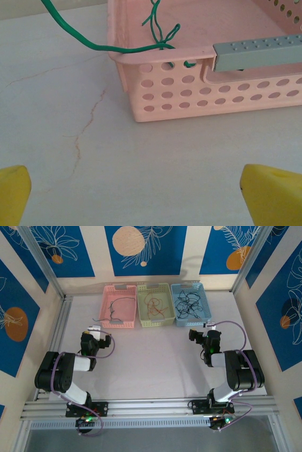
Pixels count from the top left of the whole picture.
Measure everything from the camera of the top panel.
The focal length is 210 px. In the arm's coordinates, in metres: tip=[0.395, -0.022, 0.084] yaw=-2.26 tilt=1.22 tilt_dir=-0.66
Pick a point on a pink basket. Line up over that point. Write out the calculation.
Pink basket: at (195, 106)
Spot straight below the gripper: (145, 218)
Error right in the image: about 0.047 m
Error up in the image: about 0.074 m
Image right, in the arm's axes = (cos(yaw), sin(yaw)) = (cos(-2.26), sin(-2.26)) = (-0.636, -0.772)
Image up, in the arm's axes = (-sin(yaw), cos(yaw)) = (0.772, -0.636)
Move = error right * image right + error up * image up = 0.047 * (-0.636, -0.772) + 0.074 * (0.772, -0.636) = (0.027, -0.083) m
Target = tip + move = (0.395, -0.022) + (0.027, -0.083) = (0.422, -0.105) m
Length of the move = sqrt(0.027^2 + (-0.083)^2) = 0.087 m
Lined up to begin with (within 0.02 m)? 0.087 >= 0.02, so no
